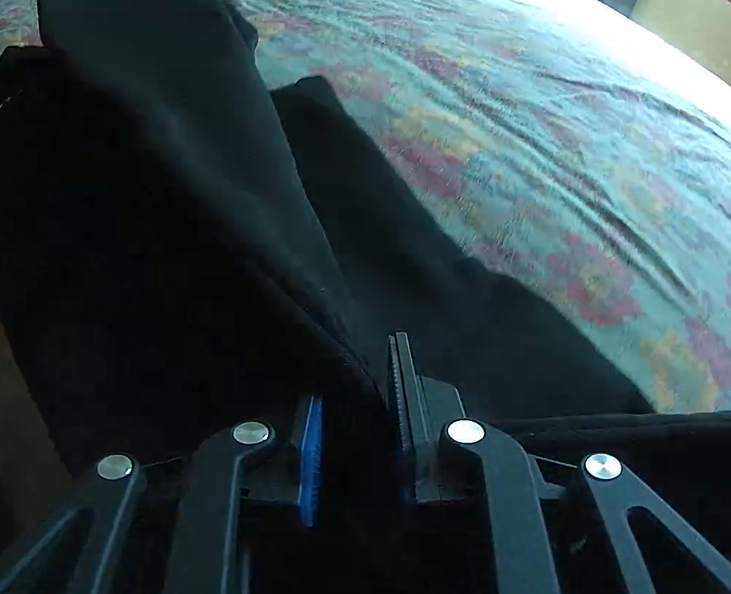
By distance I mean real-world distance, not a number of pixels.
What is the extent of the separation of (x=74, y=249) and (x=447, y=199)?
0.728 feet

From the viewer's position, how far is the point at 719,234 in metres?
0.346

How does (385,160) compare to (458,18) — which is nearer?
(385,160)

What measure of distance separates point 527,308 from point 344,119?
6.48 inches

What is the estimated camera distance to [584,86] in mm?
489

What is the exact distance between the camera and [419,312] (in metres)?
0.216

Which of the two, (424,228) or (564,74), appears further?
(564,74)

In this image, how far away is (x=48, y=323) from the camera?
0.556 ft

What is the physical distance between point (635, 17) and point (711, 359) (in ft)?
9.898

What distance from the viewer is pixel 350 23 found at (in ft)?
1.472

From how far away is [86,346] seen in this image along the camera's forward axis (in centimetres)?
16.9

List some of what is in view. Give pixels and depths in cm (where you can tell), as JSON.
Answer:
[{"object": "bedspread", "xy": [614, 145], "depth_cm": 39.6}, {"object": "pants", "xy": [159, 172]}]

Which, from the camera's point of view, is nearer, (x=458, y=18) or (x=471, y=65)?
(x=471, y=65)

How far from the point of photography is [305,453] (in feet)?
0.272

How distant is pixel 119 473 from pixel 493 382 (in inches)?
6.51

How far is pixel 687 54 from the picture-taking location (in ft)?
6.539

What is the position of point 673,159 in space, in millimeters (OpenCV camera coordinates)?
(371, -152, 425)

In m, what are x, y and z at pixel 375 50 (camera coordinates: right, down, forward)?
(0.011, -0.252, 0.409)
